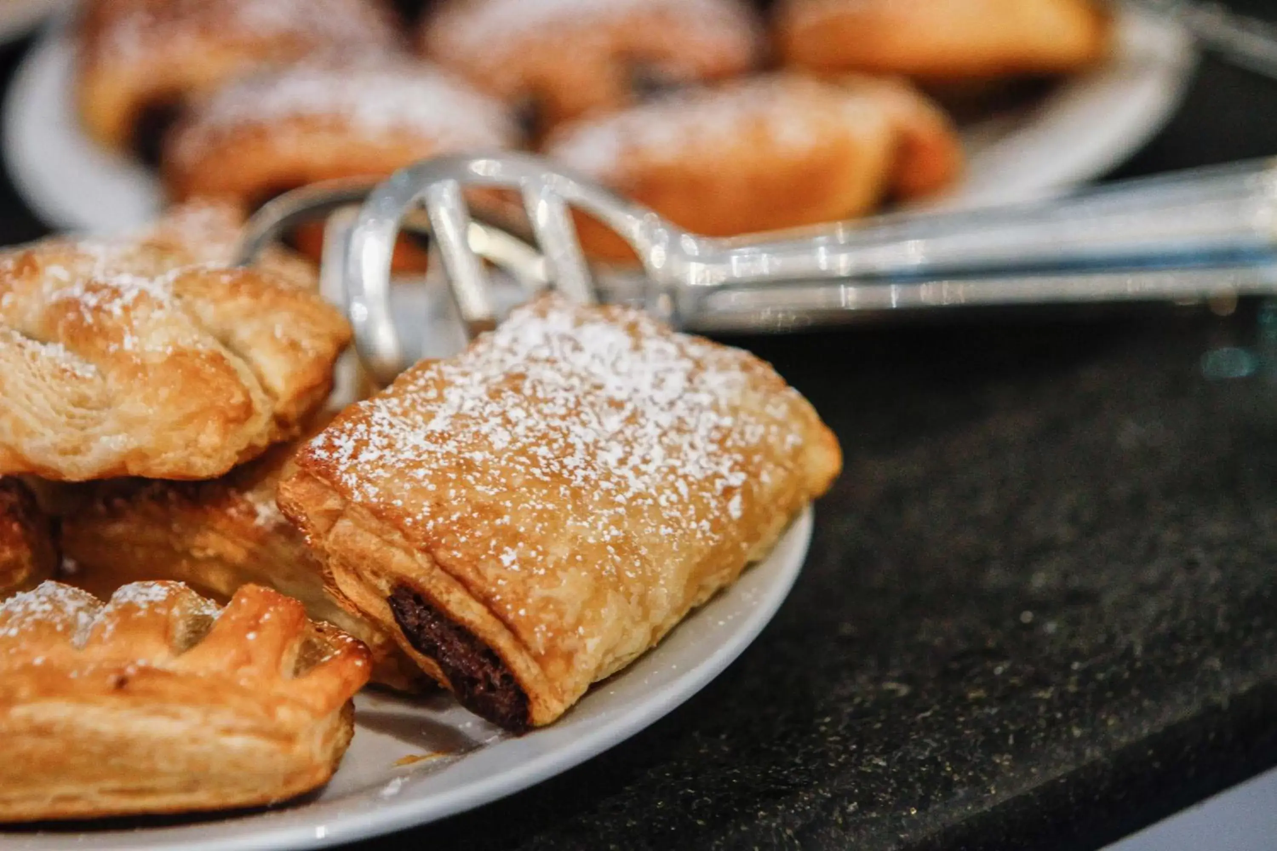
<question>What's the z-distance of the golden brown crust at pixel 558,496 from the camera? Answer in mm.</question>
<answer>268mm</answer>
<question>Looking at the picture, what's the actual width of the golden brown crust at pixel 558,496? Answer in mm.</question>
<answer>54mm</answer>
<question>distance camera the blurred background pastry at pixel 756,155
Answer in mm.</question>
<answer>455mm</answer>
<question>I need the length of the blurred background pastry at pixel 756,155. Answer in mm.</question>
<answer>100mm</answer>
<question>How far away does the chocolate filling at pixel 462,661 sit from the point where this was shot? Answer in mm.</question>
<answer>260mm</answer>
